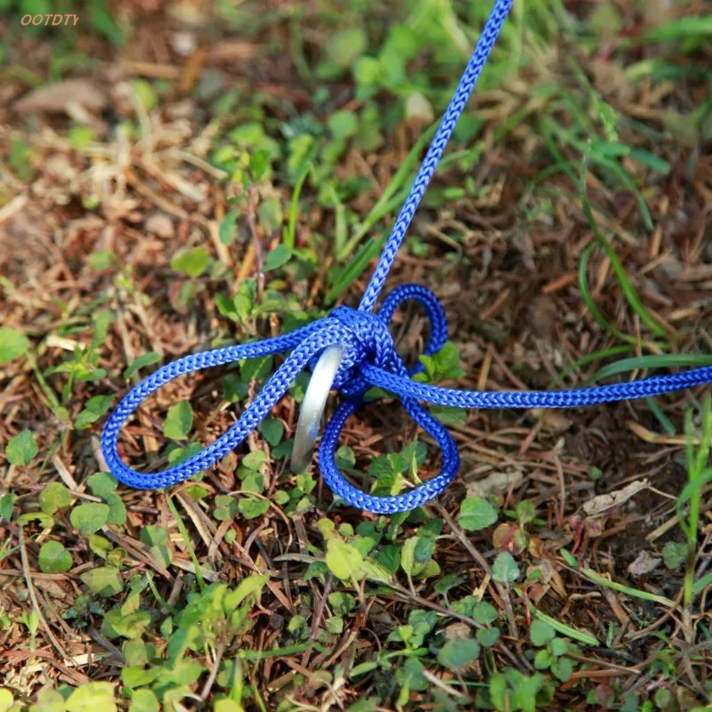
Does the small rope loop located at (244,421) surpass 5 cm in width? No.
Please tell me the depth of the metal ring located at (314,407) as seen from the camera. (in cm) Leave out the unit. 27.0
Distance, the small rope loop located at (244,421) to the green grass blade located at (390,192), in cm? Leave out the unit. 8.6
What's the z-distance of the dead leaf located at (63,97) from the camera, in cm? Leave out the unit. 37.2
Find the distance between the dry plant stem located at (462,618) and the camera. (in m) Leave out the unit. 0.269
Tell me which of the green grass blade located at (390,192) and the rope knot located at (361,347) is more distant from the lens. green grass blade
